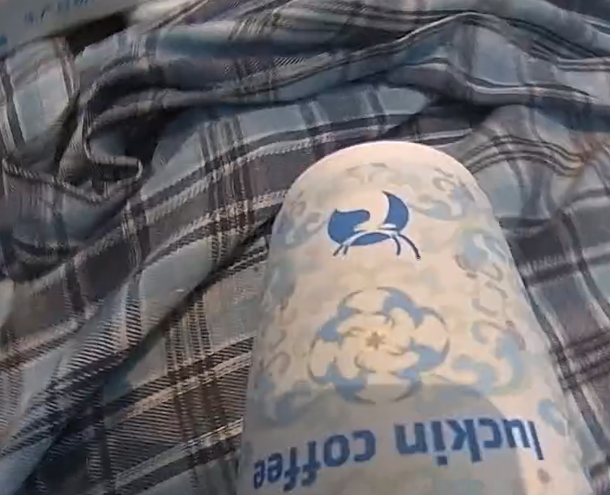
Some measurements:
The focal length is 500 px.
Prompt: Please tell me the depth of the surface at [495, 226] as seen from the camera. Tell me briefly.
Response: Roughly 11.4 cm from the viewpoint.

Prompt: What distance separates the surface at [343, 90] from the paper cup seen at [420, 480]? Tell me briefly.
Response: Roughly 17.8 cm.

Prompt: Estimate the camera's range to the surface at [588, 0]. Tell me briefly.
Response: Close to 22.4 cm.

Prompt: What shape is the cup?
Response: It is round and tapered, like a cylinder that narrows toward one end.

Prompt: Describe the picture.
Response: An upside-down white and blue luckin coffee cup is seen against crumpled plaid fabric in blue, grey and white.

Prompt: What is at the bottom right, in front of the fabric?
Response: It is a white luckin coffee cup with blue patterns.

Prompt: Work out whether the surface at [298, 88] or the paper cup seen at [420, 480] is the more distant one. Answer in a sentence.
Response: The surface at [298, 88] is further away.

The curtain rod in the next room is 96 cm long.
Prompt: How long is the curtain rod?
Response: 96 cm

